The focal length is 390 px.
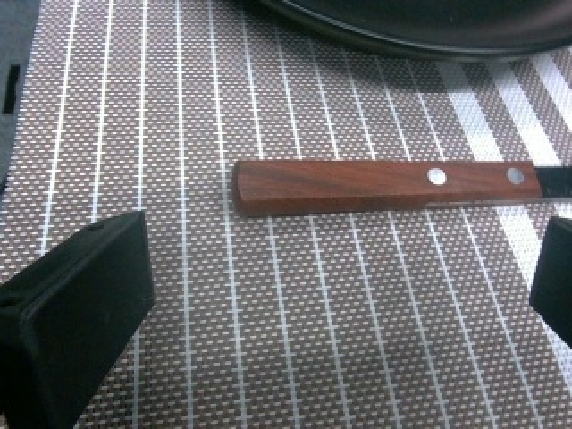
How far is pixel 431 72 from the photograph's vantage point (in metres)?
0.154

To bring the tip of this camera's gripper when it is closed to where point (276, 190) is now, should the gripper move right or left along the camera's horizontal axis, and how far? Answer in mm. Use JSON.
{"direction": "left", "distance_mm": 19}

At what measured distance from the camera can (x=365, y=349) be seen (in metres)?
0.104

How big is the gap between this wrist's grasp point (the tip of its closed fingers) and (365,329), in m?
0.027

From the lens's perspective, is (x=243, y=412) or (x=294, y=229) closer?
(x=243, y=412)

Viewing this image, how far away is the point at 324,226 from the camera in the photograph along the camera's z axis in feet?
0.394

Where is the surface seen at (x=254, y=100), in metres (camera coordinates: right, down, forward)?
(-0.011, -0.041, 0.140)

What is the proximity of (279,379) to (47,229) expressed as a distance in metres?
0.078

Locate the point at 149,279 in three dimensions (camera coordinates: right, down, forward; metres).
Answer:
(-0.030, 0.014, 0.087)

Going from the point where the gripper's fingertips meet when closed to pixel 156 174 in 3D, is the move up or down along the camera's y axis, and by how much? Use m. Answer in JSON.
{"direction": "up", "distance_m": 0.019}

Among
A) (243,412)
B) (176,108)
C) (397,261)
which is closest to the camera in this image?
(243,412)

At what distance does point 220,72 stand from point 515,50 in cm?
10.3

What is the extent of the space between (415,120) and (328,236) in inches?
2.34

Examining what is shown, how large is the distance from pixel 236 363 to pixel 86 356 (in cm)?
4.3

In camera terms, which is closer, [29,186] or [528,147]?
[29,186]

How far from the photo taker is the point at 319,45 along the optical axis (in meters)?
0.156

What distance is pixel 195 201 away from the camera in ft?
0.396

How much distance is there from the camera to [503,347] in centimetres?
10.7

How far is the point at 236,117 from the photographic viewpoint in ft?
0.447

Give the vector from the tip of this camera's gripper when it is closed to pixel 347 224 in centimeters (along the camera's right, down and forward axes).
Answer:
(0.3, -0.3, 0.9)

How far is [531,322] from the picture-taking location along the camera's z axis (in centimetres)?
11.1

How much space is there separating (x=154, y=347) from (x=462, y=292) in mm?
88

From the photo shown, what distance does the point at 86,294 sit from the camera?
66 millimetres

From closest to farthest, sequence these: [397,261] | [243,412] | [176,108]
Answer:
[243,412] < [397,261] < [176,108]

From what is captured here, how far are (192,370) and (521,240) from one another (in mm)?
108

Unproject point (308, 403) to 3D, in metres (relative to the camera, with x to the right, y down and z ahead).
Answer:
(0.006, 0.048, 0.098)
